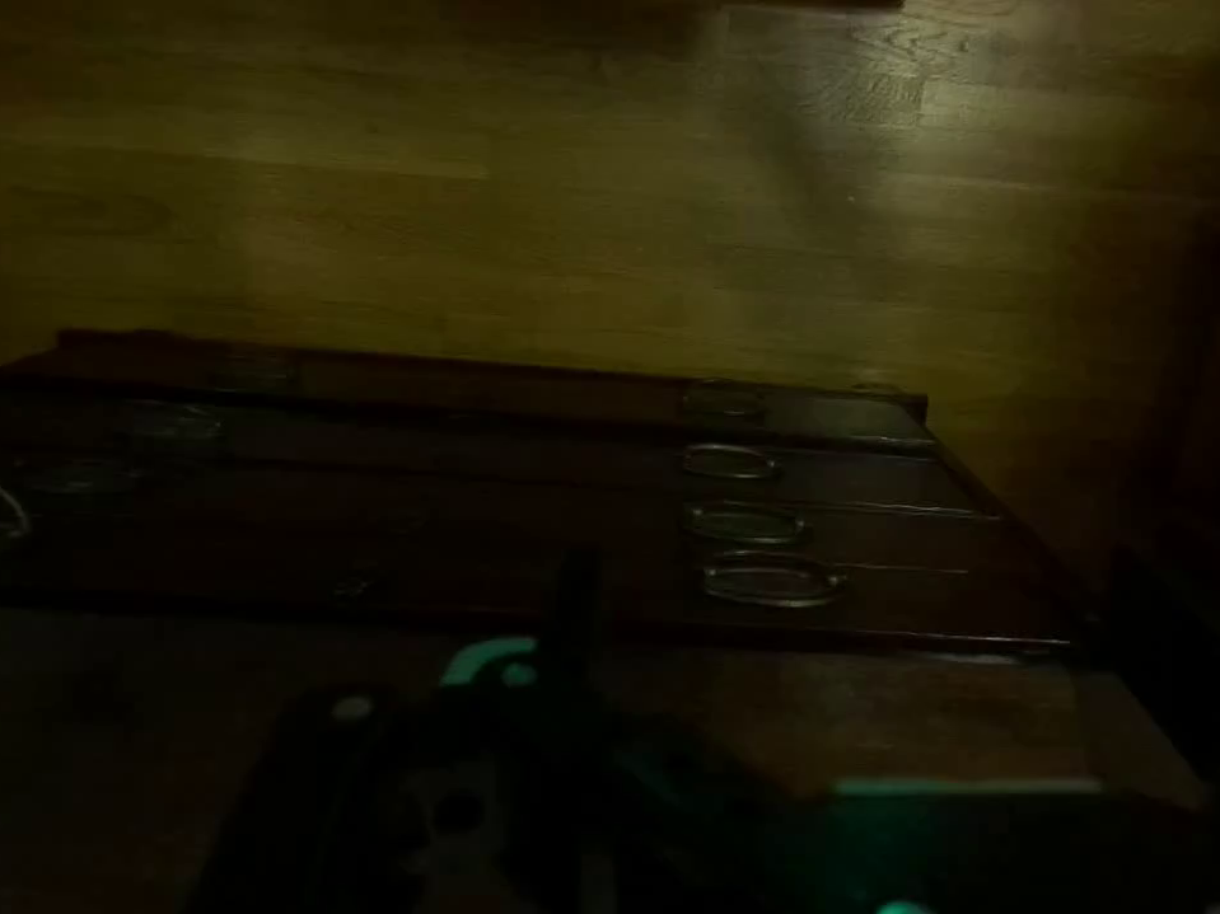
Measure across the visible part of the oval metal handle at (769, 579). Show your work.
Real span ≈ 9.8 cm
Edges: (701, 573), (844, 586)
Apparent span = √((844 − 701)² + (586 − 573)²) = 144 px
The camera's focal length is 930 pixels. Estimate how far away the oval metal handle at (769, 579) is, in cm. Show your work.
Distance = focal length × real span / apparent span = 930 × 9.8 / 144 = 63.3 cm
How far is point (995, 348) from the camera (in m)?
1.32
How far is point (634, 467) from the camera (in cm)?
86.8
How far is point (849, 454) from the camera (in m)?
0.95
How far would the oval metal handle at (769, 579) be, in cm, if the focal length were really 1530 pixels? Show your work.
Distance = focal length × real span / apparent span = 1530 × 9.8 / 144 = 104.1 cm
